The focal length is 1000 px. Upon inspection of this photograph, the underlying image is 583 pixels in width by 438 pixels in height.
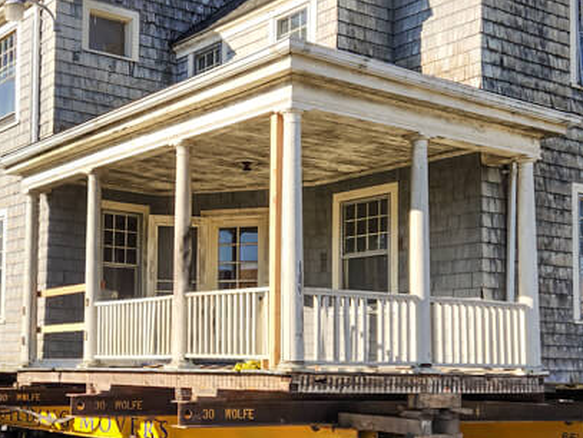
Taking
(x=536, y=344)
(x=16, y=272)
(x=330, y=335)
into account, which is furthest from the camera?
(x=16, y=272)

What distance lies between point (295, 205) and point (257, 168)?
16.5ft

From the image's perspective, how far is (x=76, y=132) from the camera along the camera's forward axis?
1332cm

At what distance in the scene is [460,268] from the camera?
42.1 ft

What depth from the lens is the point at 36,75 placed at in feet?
51.9

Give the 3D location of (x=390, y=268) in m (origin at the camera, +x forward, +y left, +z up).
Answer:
(14.01, -1.36, -0.69)

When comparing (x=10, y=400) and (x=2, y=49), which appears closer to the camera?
(x=10, y=400)

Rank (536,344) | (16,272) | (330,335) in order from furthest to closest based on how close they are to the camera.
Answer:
(16,272)
(536,344)
(330,335)

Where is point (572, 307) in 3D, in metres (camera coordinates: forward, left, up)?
(13.47, -3.67, -1.16)

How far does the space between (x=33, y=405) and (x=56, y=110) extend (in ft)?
15.5

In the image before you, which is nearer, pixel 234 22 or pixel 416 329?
pixel 416 329

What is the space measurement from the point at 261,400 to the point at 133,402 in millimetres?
2366

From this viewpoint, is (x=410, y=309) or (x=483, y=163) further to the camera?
(x=483, y=163)

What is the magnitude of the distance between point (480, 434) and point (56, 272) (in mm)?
6796

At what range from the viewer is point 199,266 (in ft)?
54.7

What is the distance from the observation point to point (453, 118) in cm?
1132

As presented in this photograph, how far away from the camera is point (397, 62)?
48.0 feet

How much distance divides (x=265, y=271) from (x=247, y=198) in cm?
131

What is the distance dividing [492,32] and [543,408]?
4.87m

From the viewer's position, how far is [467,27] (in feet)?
44.4

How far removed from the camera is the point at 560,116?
12141 millimetres

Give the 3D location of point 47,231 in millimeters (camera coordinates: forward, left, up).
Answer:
(15365, 3796, -186)

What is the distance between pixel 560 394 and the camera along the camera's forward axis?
13.7m
